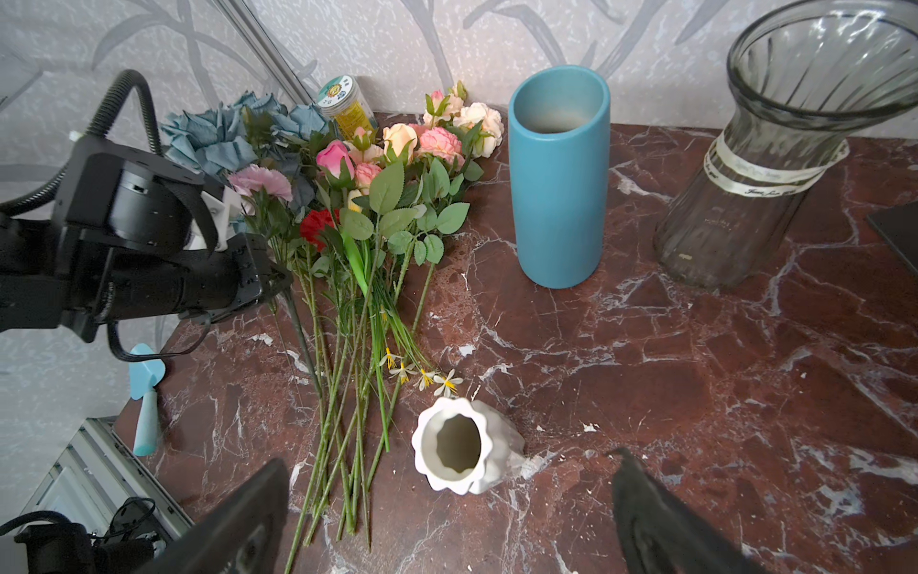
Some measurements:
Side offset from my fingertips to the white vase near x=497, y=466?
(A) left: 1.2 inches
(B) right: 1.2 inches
B
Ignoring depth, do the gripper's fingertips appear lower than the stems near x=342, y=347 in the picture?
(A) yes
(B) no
A
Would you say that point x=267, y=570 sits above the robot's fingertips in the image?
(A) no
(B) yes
A
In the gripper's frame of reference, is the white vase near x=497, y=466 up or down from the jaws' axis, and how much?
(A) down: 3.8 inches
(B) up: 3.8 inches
A
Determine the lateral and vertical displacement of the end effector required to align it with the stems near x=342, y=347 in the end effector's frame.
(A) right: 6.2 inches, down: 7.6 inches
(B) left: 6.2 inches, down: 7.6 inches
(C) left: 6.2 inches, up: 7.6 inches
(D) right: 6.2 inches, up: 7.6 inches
B
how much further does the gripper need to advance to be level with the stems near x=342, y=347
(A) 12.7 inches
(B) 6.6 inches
A
